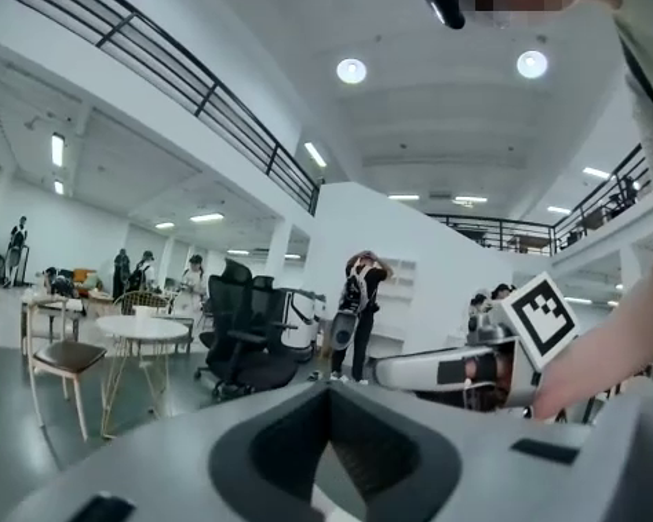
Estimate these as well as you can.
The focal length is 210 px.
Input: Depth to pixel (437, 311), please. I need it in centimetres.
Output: about 303.1 cm
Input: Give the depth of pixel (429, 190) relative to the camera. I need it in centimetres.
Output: about 715.2 cm
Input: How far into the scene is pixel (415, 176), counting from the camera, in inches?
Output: about 263.7 in
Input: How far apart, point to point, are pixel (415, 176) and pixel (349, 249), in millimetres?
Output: about 4718 mm
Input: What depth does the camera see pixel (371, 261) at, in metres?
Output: about 2.474 m
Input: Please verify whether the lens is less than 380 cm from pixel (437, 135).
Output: nope
